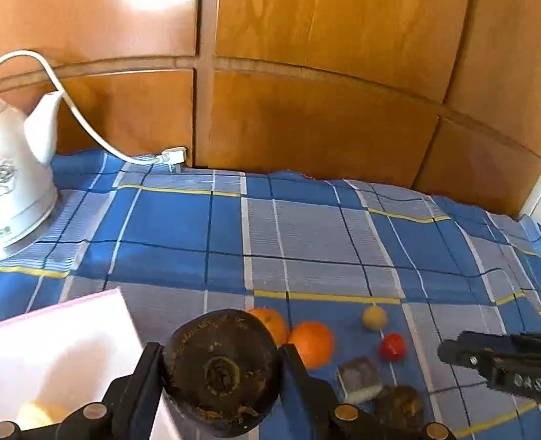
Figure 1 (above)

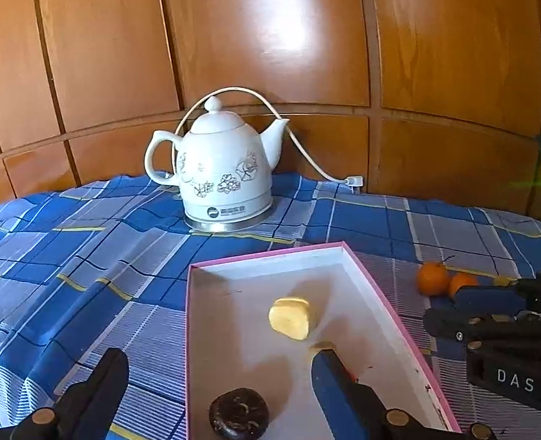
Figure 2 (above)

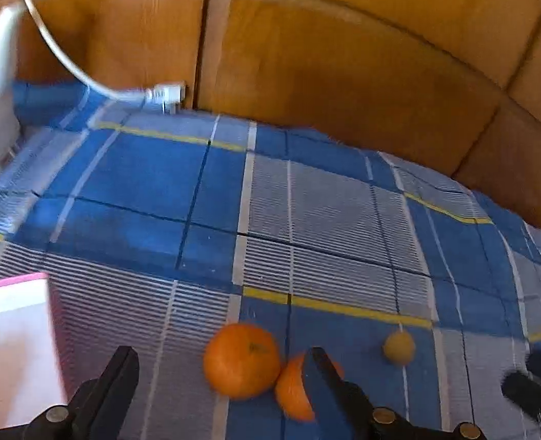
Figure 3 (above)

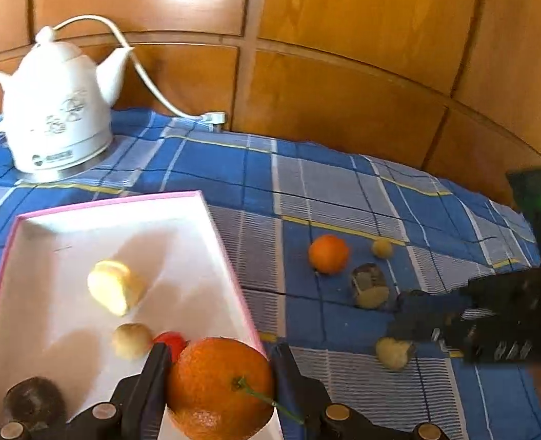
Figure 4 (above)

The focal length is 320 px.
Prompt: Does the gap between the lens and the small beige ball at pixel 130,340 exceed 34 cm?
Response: Nope.

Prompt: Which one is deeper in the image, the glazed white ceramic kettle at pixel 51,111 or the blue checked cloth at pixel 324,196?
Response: blue checked cloth

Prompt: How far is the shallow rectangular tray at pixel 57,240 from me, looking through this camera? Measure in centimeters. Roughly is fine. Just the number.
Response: 26

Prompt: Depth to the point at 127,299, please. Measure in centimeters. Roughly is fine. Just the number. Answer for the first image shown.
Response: 25

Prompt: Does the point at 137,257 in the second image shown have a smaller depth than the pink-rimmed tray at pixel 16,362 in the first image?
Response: Nope.

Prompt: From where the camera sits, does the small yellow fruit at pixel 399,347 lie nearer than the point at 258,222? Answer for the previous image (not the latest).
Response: Yep.

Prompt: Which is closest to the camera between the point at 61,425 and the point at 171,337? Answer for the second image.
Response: point at 61,425

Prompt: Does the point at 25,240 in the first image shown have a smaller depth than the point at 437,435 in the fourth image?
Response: Nope.

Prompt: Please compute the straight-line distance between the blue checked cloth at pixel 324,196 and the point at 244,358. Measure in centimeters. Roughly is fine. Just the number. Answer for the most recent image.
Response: 34

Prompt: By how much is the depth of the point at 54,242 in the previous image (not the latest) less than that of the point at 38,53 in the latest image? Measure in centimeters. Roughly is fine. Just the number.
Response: 9

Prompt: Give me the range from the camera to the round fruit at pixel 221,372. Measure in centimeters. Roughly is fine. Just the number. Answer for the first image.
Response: 9

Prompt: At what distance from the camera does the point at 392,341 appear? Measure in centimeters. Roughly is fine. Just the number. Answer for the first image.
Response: 26

